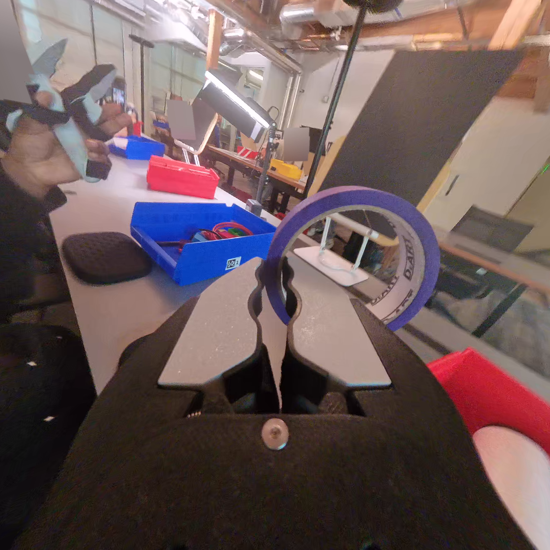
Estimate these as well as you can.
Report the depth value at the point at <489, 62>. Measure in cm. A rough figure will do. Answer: 49 cm
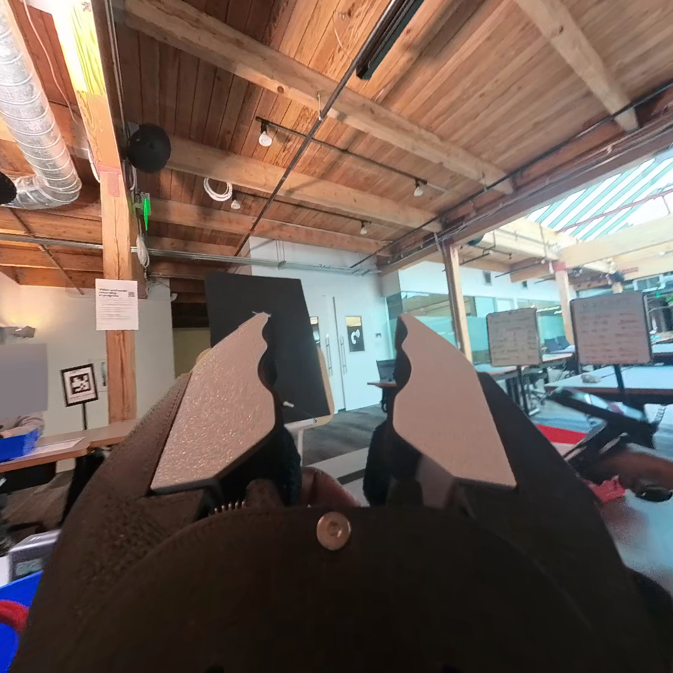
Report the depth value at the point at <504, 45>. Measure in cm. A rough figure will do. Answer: 231 cm
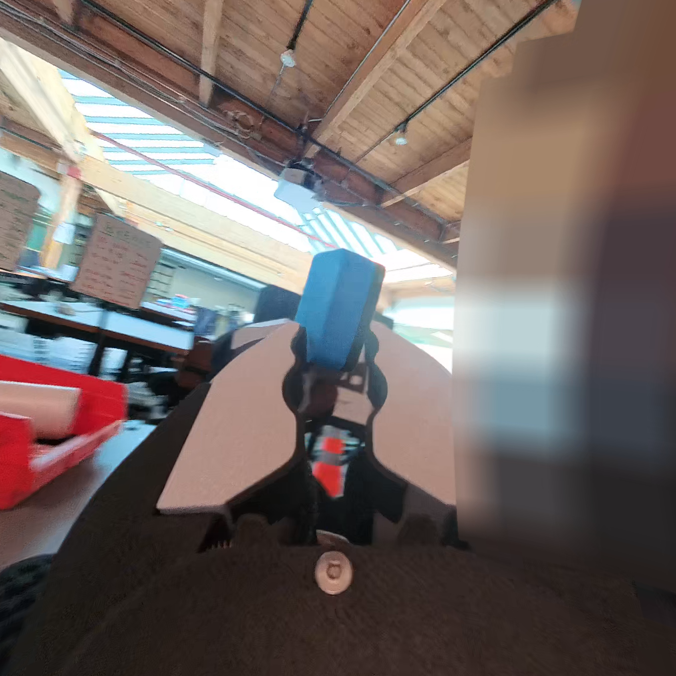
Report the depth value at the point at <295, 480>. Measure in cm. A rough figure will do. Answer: 7 cm
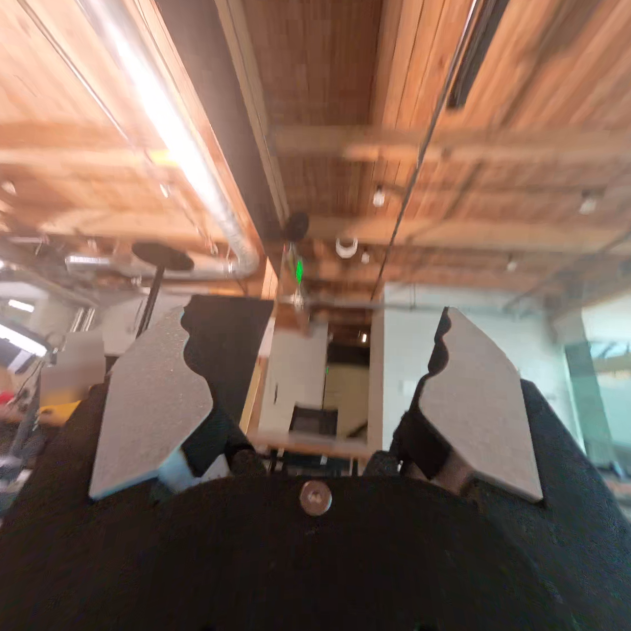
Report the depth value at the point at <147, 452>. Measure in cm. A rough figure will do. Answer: 6 cm
